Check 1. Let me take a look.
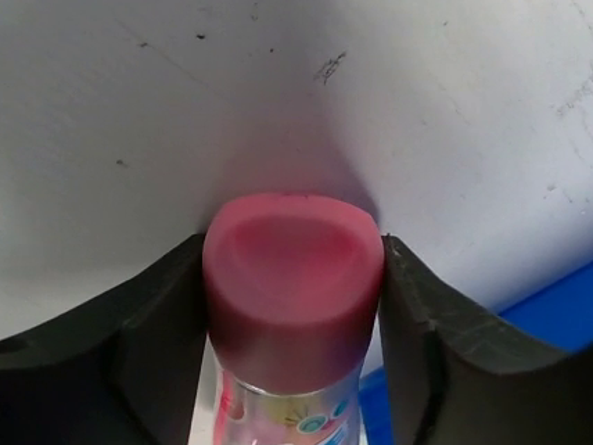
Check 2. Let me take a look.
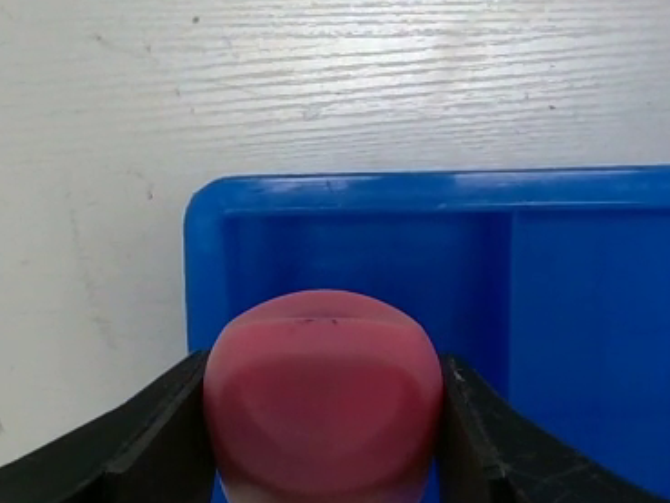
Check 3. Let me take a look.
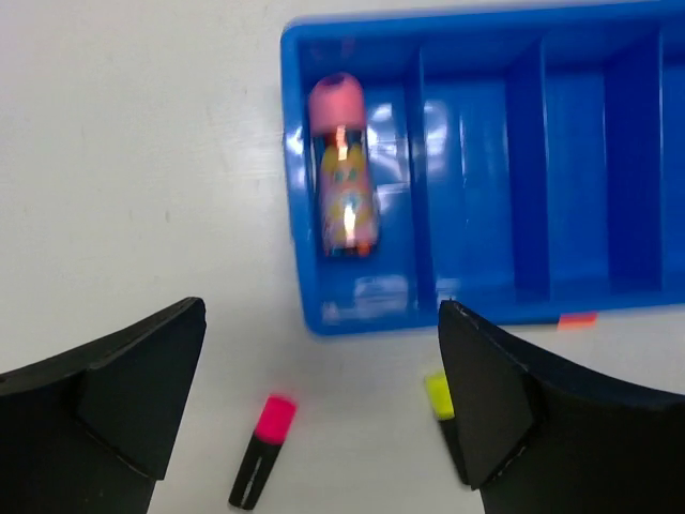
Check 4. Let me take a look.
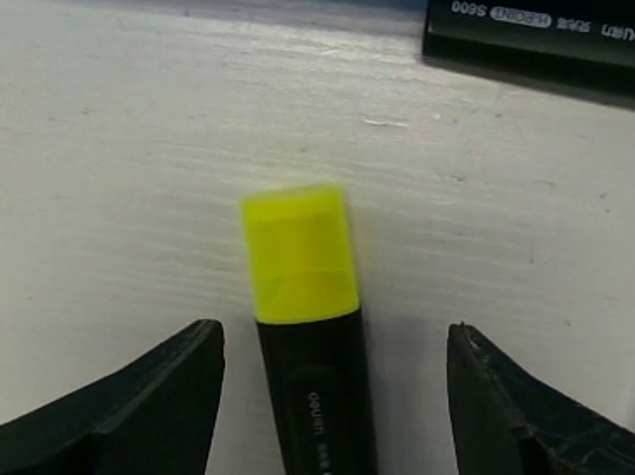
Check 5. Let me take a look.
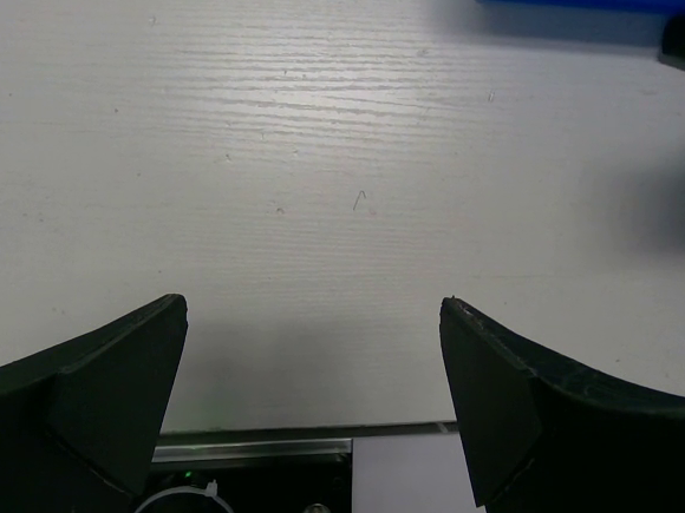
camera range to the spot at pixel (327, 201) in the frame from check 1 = 13.4 cm
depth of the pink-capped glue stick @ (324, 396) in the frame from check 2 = 12.3 cm
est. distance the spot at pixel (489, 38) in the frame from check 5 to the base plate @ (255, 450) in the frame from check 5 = 28.5 cm
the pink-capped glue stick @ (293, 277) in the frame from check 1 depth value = 12.1 cm
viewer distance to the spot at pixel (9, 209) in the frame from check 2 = 28.3 cm
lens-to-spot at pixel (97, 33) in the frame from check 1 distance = 10.5 cm
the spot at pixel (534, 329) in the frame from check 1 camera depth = 18.6 cm
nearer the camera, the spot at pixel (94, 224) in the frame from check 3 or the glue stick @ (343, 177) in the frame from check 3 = the glue stick @ (343, 177) in the frame from check 3
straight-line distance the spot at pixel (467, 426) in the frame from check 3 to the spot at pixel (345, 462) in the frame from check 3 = 28.6 cm
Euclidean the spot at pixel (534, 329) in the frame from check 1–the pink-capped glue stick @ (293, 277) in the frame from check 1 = 10.7 cm
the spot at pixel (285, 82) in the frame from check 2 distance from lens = 26.7 cm
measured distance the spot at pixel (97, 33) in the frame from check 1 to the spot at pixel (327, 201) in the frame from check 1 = 6.3 cm
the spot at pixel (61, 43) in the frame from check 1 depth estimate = 10.6 cm
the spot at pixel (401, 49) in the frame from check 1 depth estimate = 11.5 cm
